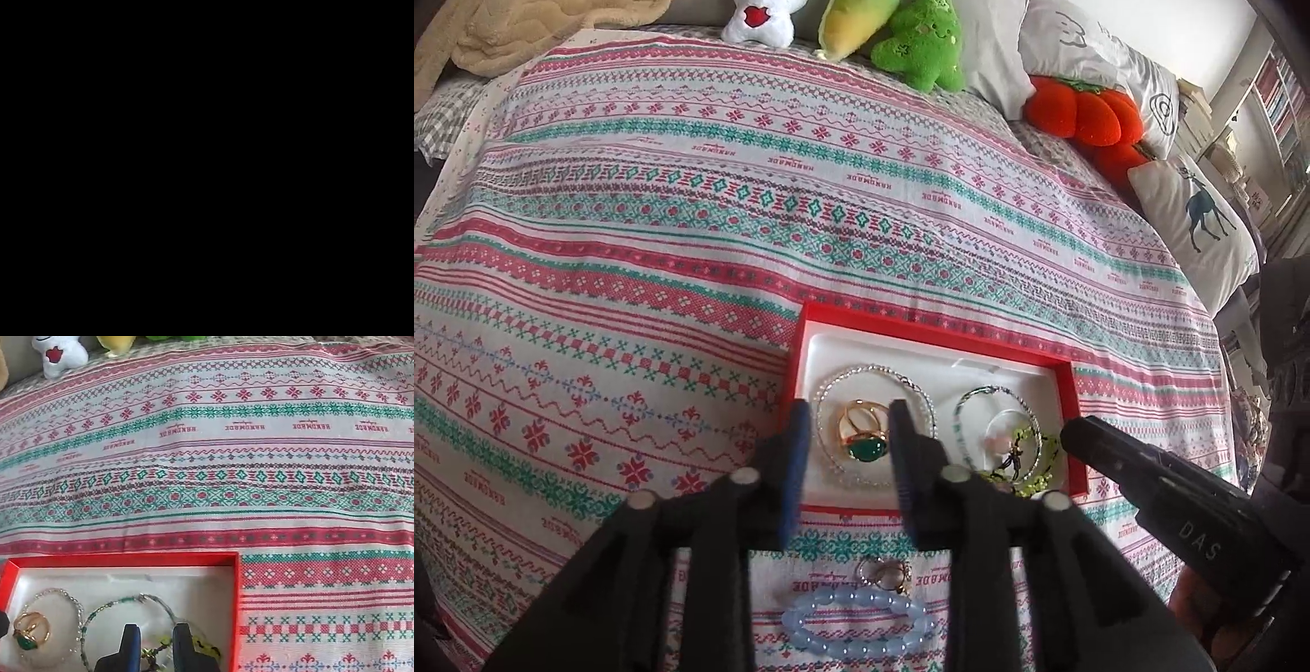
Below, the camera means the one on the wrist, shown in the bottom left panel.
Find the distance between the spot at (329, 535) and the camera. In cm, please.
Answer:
20.4 centimeters
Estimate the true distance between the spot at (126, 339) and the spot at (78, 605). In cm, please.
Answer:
53.0 centimeters
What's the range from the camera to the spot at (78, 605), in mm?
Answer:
172 millimeters
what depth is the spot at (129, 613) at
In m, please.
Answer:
0.166 meters
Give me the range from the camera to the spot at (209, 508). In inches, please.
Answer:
9.0 inches
